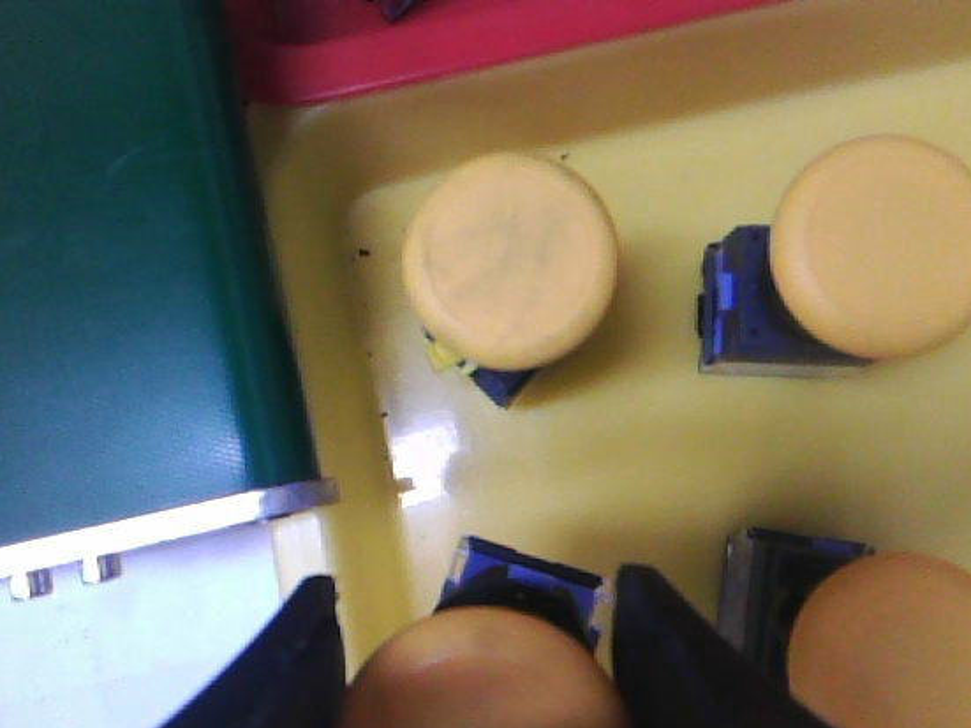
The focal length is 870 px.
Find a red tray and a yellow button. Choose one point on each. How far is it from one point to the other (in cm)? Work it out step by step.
Red tray: pixel (305, 52), depth ≈ 20.3 cm
Yellow button: pixel (885, 247), depth ≈ 14.8 cm
Difference across the image ≈ 12.2 cm
Depth difference = 20.3 - 14.8 = 5.5 cm
Total distance = √(difference across the image² + depth difference²) = √(12.2² + 5.5²) = 13.4 cm
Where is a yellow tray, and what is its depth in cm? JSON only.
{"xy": [630, 457], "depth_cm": 22.1}
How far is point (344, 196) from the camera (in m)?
0.224
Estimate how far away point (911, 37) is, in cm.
21.6
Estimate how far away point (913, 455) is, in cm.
21.8
